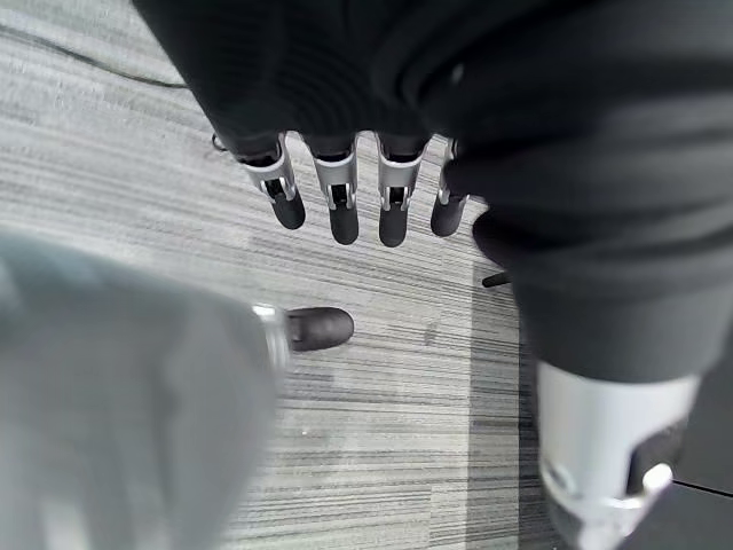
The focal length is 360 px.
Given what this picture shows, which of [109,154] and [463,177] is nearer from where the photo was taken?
[463,177]

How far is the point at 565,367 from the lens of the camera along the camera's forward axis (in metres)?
0.072

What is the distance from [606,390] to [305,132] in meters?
0.088

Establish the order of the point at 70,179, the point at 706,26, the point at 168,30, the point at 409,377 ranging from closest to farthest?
the point at 706,26 < the point at 168,30 < the point at 70,179 < the point at 409,377

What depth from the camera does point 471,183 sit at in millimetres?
66

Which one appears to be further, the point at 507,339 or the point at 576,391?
the point at 507,339

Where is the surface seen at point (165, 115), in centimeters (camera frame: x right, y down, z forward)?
(-33.6, -29.6, 58.3)

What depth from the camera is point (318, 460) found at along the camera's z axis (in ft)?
1.960

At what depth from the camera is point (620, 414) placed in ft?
0.230

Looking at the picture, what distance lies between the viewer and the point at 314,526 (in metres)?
0.582

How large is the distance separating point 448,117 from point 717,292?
0.051m

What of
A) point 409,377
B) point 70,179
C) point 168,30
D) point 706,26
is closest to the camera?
point 706,26

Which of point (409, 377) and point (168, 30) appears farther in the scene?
point (409, 377)

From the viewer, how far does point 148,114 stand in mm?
573

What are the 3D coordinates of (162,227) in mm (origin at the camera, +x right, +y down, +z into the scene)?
(-326, -108, 556)

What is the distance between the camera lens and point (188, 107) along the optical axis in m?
0.599

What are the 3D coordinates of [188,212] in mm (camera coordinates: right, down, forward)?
(-295, -135, 574)

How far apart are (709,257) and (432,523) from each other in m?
0.755

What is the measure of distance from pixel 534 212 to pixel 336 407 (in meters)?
0.605

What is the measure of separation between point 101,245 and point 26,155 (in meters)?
0.160

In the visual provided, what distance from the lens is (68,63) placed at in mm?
541

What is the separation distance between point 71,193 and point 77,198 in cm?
1.1

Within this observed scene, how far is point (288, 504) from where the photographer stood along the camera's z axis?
56.9 centimetres
